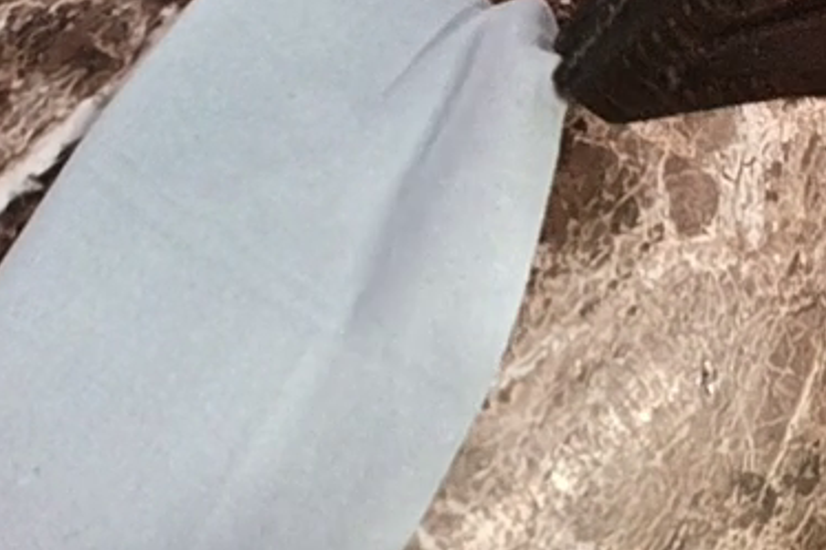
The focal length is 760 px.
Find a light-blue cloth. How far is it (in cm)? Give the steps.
Position in the image: (188, 425)
Edges: (68, 164), (471, 419)
Apparent size = √((471 − 68)² + (419 − 164)²) = 477 px
Actual size ≈ 7.9 cm
Depth = focal length × actual size ÷ apparent size = 760 × 7.9 ÷ 477 = 12.6 cm
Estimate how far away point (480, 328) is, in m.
0.130
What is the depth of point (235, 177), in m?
0.123
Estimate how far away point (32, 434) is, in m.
0.111
